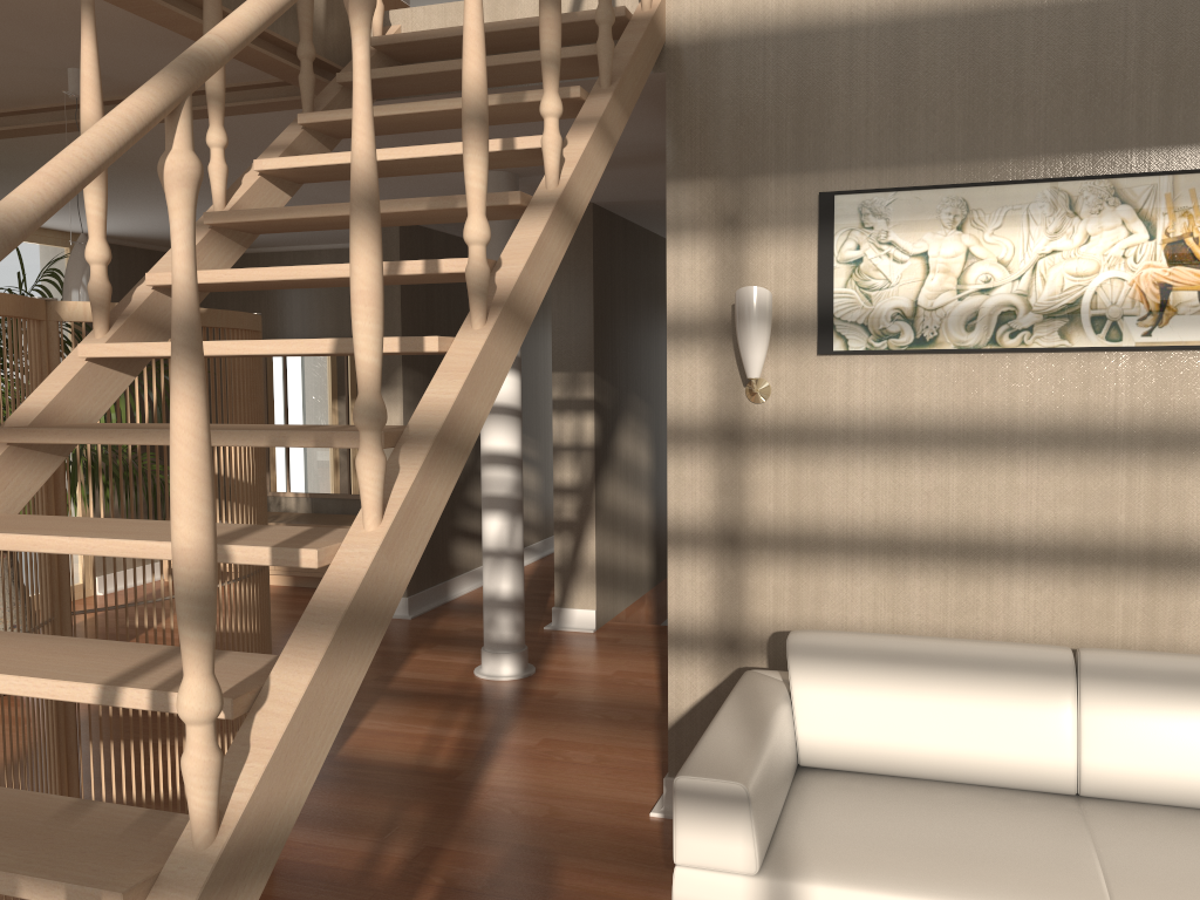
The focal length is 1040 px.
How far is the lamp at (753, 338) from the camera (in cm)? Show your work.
Edge pixels: (753, 285), (753, 403)
True size ≈ 36.0 cm
Size in the image = 403 − 285 = 118 px
Depth = focal length × true size ÷ size in the image = 1040 × 36.0 ÷ 118 = 317.3 cm
